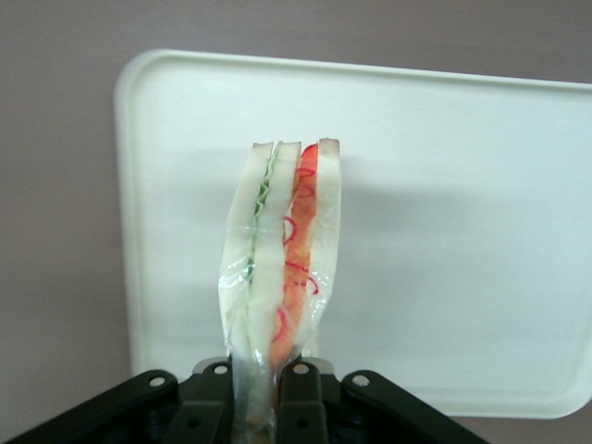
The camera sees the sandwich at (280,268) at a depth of 5.0 inches.
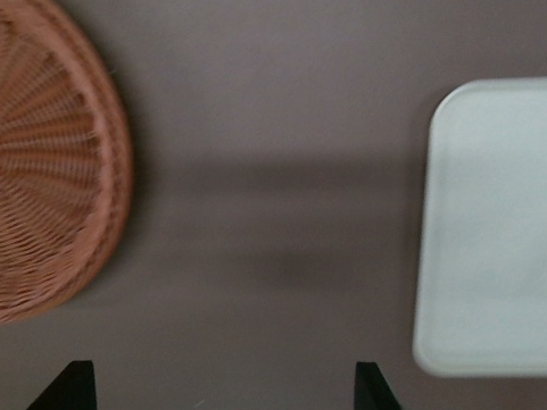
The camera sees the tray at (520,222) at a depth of 14.9 inches.
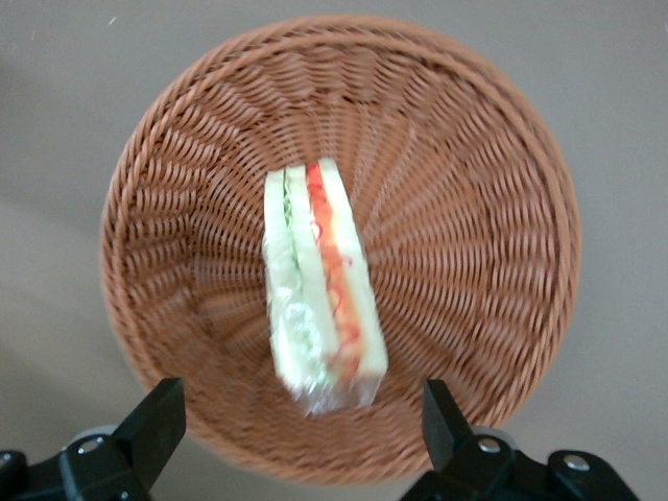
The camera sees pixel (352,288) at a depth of 9.2 inches.
